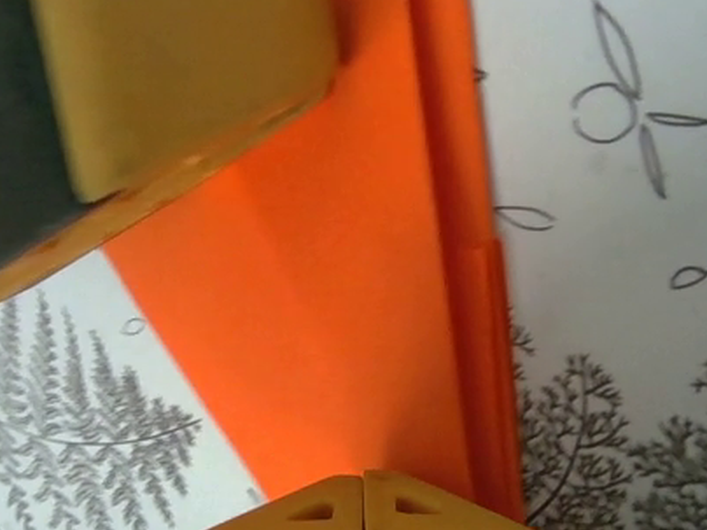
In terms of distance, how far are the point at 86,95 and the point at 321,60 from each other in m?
0.033

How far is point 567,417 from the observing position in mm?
84

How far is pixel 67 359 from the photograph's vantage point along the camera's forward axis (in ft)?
0.567

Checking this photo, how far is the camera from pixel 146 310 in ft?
0.464

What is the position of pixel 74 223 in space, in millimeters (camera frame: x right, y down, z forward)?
(-27, -4, 67)

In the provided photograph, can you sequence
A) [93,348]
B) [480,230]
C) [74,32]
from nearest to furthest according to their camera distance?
[74,32] < [480,230] < [93,348]

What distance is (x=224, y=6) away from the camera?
0.074 m

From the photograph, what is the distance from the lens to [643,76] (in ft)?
0.230

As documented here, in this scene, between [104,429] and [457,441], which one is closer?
[457,441]

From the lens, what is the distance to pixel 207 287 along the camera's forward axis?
4.91 inches

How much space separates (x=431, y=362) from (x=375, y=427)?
0.016m

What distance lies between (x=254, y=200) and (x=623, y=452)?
0.213ft

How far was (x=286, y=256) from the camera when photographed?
0.355ft

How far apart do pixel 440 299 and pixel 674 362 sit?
2.9 centimetres

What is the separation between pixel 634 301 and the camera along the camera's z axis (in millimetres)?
76

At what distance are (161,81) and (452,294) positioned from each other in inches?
1.75

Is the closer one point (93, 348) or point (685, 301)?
point (685, 301)

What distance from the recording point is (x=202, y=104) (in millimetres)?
71

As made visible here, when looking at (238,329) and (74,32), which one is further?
(238,329)

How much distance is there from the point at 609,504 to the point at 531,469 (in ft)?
0.034

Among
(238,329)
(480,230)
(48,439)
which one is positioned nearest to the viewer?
(480,230)

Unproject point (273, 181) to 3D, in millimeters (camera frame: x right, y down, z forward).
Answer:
(-12, -13, 106)

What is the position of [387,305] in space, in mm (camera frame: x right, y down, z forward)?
(5, 6, 96)
